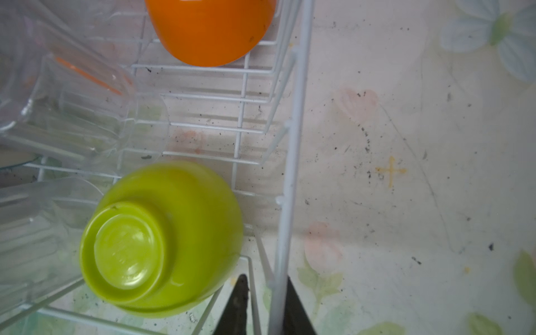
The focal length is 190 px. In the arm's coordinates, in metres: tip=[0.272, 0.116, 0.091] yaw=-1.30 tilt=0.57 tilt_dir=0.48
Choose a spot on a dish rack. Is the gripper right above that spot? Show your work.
Dish rack: at (259, 67)
Spot straight below the gripper: (260, 284)
Gap right in the picture: about -0.012 m
Gap up in the picture: about 0.164 m
Picture right, in the arm's axes = (cos(yaw), sin(yaw)) = (cos(-1.30), sin(-1.30)) = (0.267, -0.964)
Picture up, in the arm's axes = (-sin(yaw), cos(yaw)) = (0.964, 0.267)
Move = gap right * picture right + gap up * picture up = -0.012 * (0.267, -0.964) + 0.164 * (0.964, 0.267) = (0.155, 0.055) m
New position = tip + move = (0.272, 0.116) + (0.155, 0.055) = (0.427, 0.171) m
Distance to move = sqrt(0.155^2 + 0.055^2) = 0.164 m
Lined up (within 0.02 m)? 0.164 >= 0.02, so no
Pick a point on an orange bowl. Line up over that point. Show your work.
Orange bowl: at (207, 31)
Spot straight below the gripper: (260, 284)
Gap right in the picture: about -0.045 m
Gap up in the picture: about 0.159 m
Picture right, in the arm's axes = (cos(yaw), sin(yaw)) = (cos(-1.30), sin(-1.30)) = (0.267, -0.964)
Picture up, in the arm's axes = (-sin(yaw), cos(yaw)) = (0.964, 0.267)
Move = gap right * picture right + gap up * picture up = -0.045 * (0.267, -0.964) + 0.159 * (0.964, 0.267) = (0.141, 0.086) m
New position = tip + move = (0.272, 0.116) + (0.141, 0.086) = (0.413, 0.202) m
Distance to move = sqrt(0.141^2 + 0.086^2) = 0.165 m
Lined up to begin with (within 0.02 m)? 0.165 >= 0.02, so no
